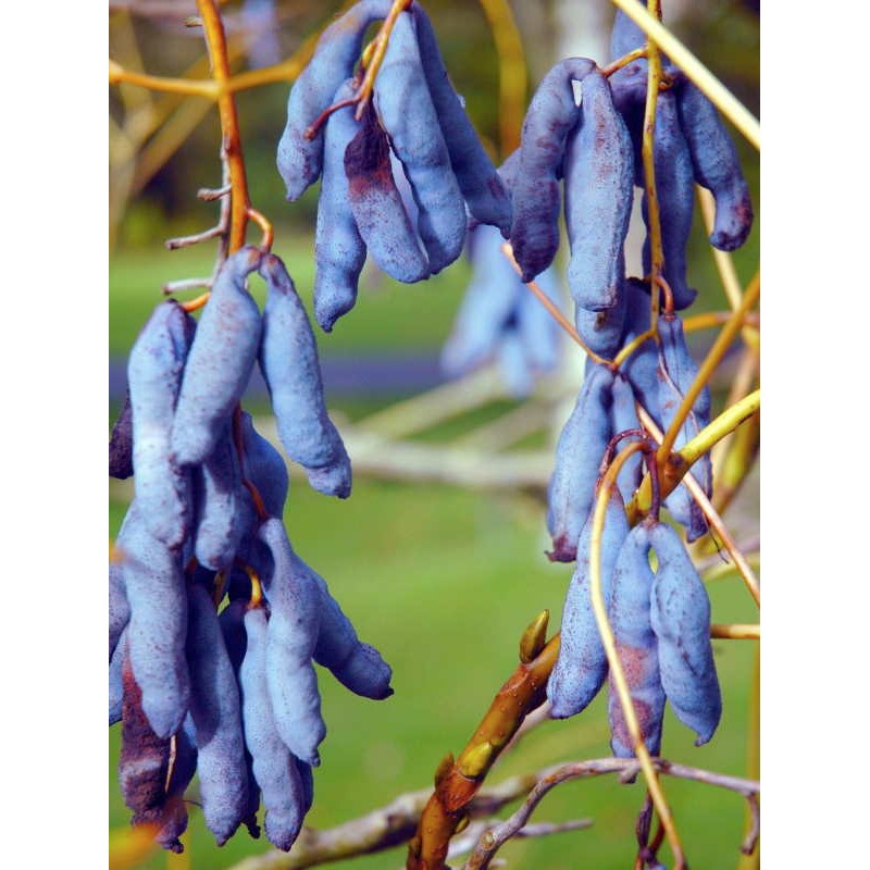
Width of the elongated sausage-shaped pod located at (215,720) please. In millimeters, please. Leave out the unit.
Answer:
16
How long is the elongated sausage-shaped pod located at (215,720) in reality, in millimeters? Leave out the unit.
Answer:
90
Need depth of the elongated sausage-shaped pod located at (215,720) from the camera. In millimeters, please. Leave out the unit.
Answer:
730
